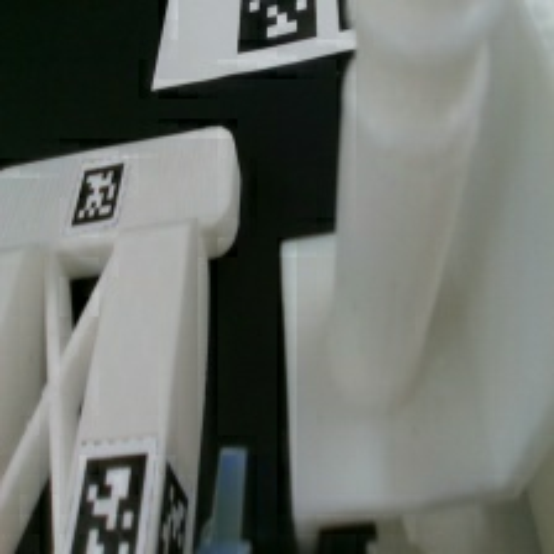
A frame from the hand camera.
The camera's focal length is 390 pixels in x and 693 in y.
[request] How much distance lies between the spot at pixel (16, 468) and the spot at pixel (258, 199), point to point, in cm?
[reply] I'd say 11.2 cm.
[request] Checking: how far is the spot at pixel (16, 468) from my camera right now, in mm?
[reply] Maybe 133 mm.
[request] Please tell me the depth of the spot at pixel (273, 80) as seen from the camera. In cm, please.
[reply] Somewhere near 21.9 cm.
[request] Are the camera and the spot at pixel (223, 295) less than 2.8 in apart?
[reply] no
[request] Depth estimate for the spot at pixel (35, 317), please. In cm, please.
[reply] Roughly 16.0 cm from the viewpoint.
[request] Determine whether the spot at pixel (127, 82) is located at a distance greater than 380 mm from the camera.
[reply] no
